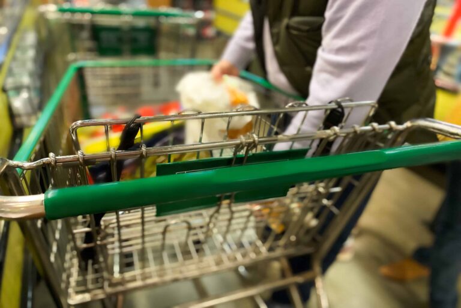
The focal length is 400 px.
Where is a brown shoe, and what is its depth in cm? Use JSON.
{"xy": [404, 270], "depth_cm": 167.8}
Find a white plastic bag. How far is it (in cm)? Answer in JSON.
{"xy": [214, 102], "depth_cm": 114.2}
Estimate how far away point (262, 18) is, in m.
1.211
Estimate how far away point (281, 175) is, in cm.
74.6
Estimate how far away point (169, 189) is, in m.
0.705
